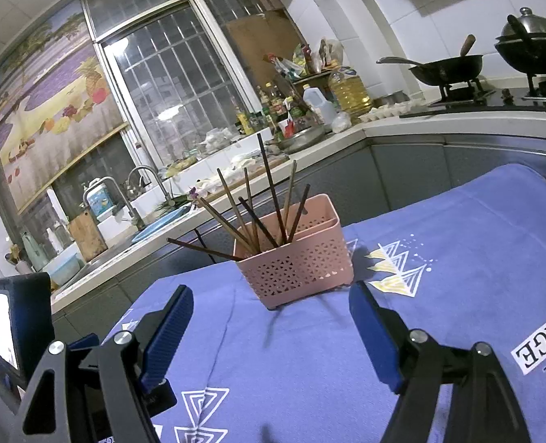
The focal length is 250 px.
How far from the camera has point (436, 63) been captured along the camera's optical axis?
535 mm

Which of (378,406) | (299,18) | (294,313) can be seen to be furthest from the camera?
(299,18)

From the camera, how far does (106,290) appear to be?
0.787 m

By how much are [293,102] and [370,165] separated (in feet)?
1.762

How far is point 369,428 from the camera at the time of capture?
163 millimetres

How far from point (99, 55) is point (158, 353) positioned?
1759 millimetres

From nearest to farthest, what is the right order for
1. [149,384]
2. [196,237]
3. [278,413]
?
1. [149,384]
2. [278,413]
3. [196,237]

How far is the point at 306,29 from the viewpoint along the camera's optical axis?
1174 mm

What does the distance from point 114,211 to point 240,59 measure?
1157 millimetres

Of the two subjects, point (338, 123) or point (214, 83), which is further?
point (214, 83)

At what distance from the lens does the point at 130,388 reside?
50 millimetres

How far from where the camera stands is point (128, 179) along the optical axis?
1122mm

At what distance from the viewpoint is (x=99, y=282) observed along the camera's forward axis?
77.0 centimetres

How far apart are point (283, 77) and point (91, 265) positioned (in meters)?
1.436

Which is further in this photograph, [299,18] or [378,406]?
[299,18]

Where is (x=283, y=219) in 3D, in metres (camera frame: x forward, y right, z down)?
(0.407, 0.017, -0.004)

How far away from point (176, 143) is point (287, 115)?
69.0cm

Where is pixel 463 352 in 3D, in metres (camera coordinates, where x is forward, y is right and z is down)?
(0.060, 0.067, 0.046)

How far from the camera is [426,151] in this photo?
2.166 ft

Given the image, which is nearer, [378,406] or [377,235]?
[378,406]

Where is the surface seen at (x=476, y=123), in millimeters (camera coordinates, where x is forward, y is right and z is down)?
(428, 498, -241)

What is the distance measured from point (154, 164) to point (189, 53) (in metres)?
0.800

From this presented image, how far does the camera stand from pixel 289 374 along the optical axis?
0.264m
